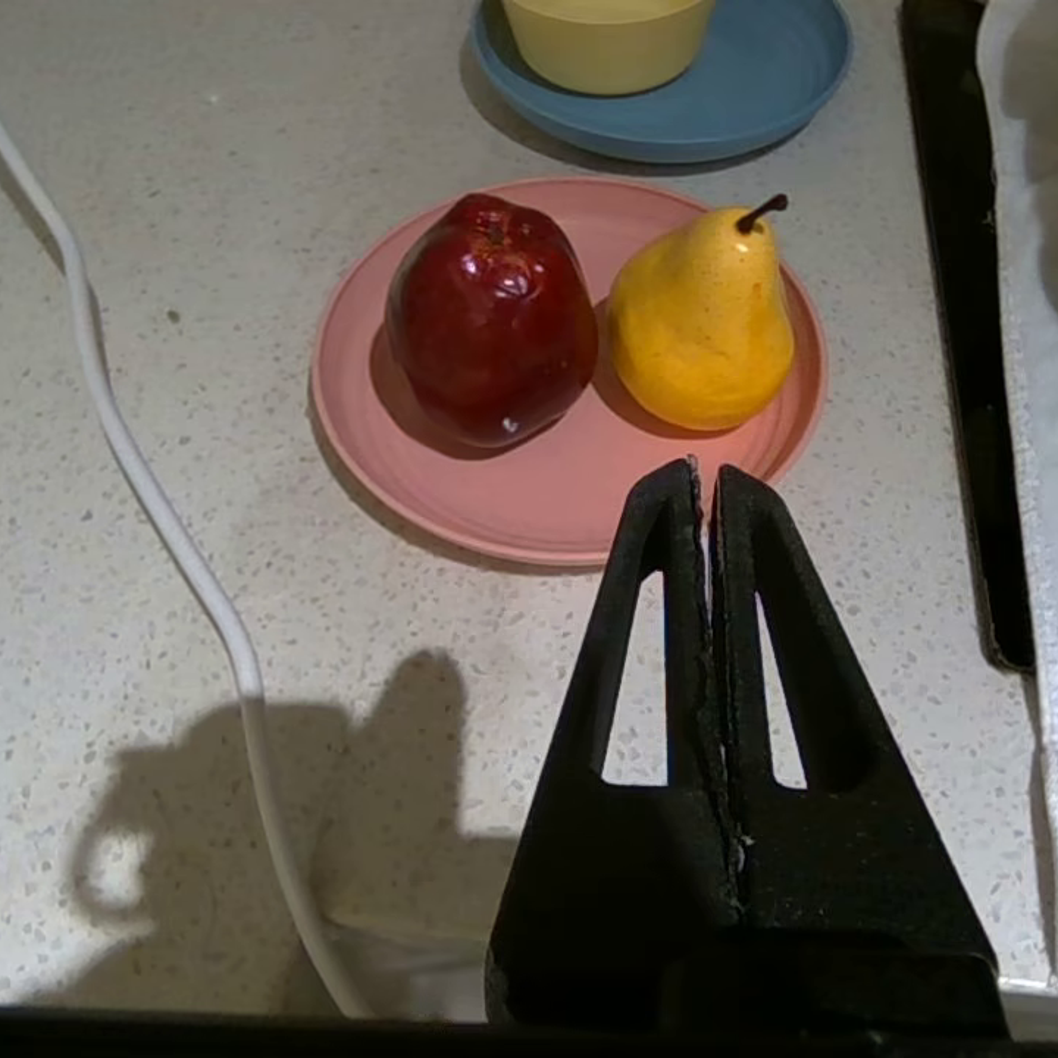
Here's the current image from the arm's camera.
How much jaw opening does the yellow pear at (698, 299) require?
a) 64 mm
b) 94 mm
a
